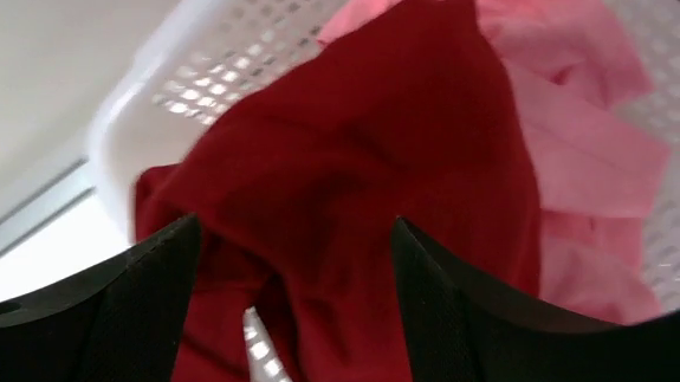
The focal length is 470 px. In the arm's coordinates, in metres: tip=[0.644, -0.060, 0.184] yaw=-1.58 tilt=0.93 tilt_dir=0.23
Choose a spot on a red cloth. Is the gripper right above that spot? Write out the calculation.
Red cloth: at (392, 125)
Spot straight below the gripper: (319, 219)
Gap right in the image ~ 0.027 m
Gap up in the image ~ 0.035 m
Image right, in the arm's axes = (cos(yaw), sin(yaw)) = (cos(-1.58), sin(-1.58)) = (-0.009, -1.000)
Image up, in the arm's axes = (-sin(yaw), cos(yaw)) = (1.000, -0.009)
Move = gap right * image right + gap up * image up = 0.027 * (-0.009, -1.000) + 0.035 * (1.000, -0.009) = (0.035, -0.027) m
Goal = tip + move = (0.644, -0.060) + (0.035, -0.027) = (0.679, -0.087) m
Length of the move = sqrt(0.035**2 + (-0.027)**2) = 0.044 m
Lined up (within 0.02 m)? 0.044 >= 0.02, so no
